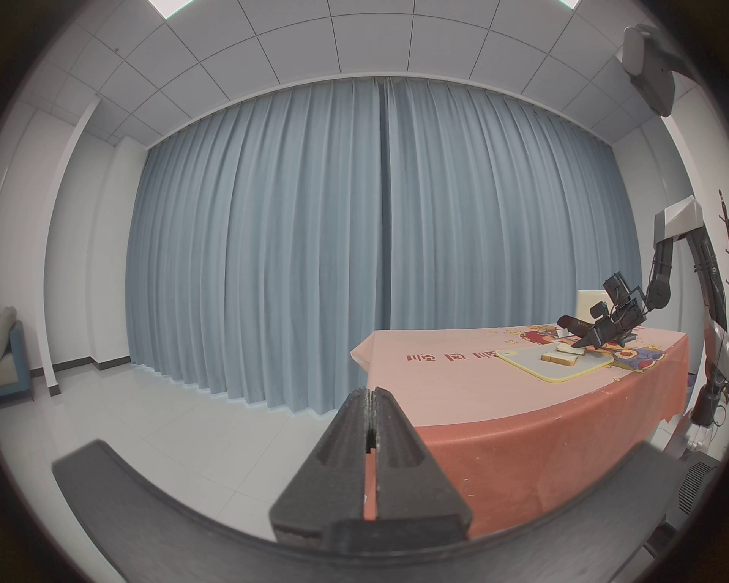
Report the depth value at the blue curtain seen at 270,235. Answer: ~130.5 cm
